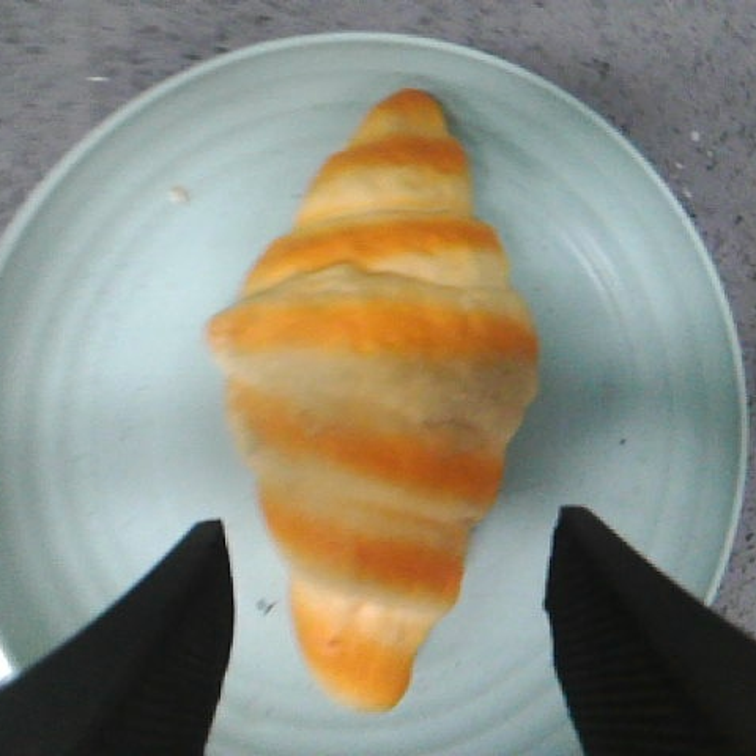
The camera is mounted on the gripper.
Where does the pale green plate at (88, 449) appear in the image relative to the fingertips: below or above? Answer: The pale green plate at (88, 449) appears above the fingertips in the image.
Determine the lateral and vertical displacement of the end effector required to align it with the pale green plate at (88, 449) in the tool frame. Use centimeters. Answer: The sideways and vertical offset from the gripper's axis to the pale green plate at (88, 449) is 8.1 centimeters to the left and 2.3 centimeters down.
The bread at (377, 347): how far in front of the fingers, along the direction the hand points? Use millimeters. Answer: Something like 67 millimeters.
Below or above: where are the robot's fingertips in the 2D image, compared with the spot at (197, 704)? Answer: In the 2D image, the robot's fingertips are above the spot at (197, 704).
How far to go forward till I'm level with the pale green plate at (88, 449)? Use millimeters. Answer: The pale green plate at (88, 449) is 87 millimeters ahead.
